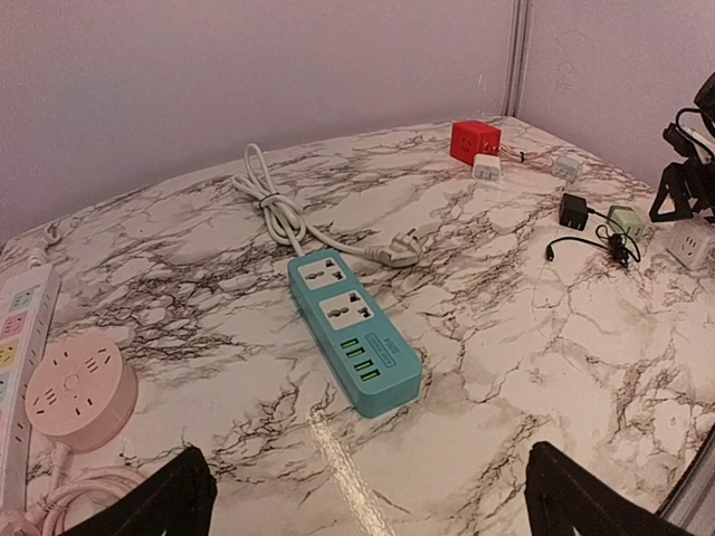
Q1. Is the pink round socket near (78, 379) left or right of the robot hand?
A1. Left

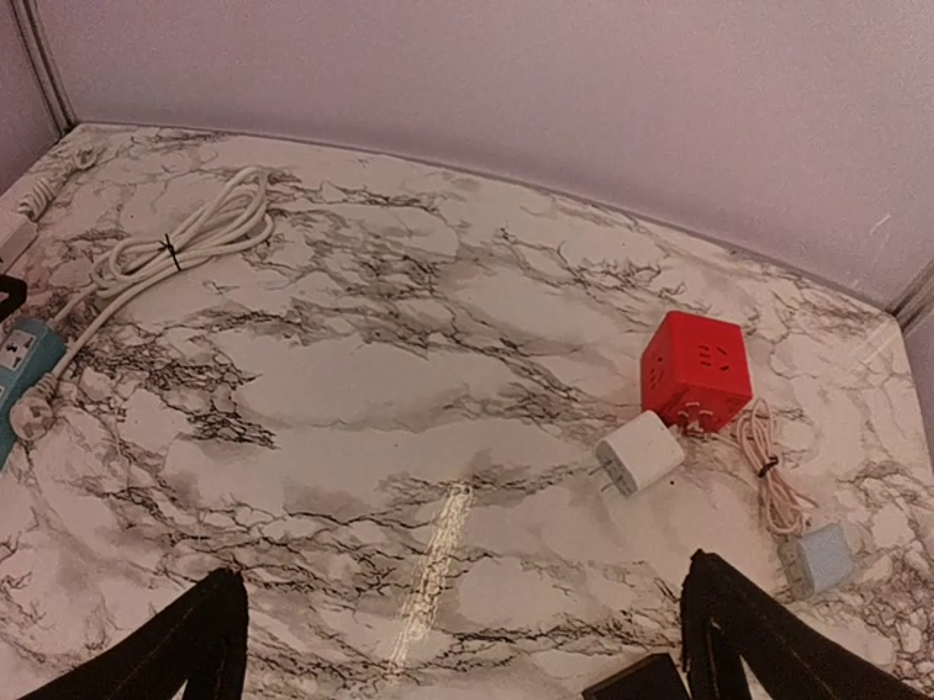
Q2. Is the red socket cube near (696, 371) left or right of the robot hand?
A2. Right

